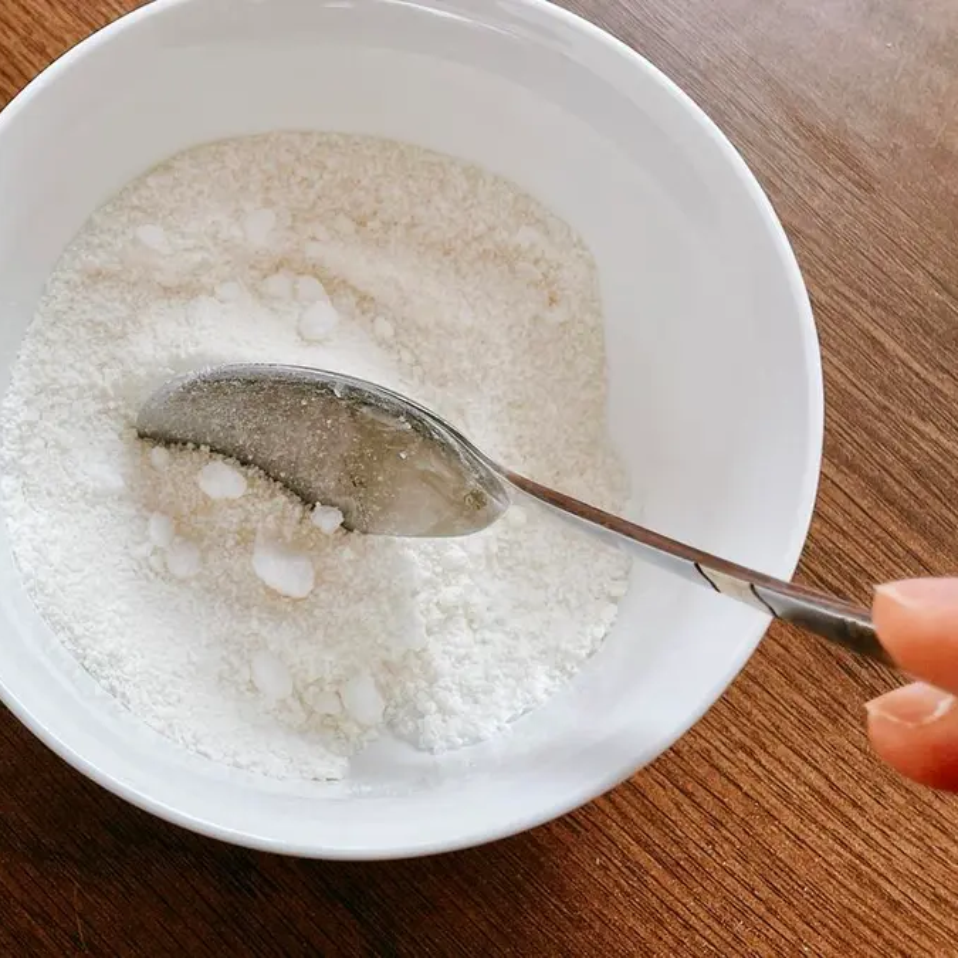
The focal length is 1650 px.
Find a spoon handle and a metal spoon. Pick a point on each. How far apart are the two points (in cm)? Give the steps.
Spoon handle: at (723, 574), depth ≈ 22.6 cm
Metal spoon: at (427, 479), depth ≈ 27.5 cm
Difference across the image ≈ 3.9 cm
Depth difference = 27.5 − 22.6 = 4.9 cm
Straight-line distance = √(difference across the image² + depth difference²) = √(3.9² + 4.9²) = 6.3 cm
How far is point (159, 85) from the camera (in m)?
0.273
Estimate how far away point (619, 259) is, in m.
0.287
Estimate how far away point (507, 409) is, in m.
0.289
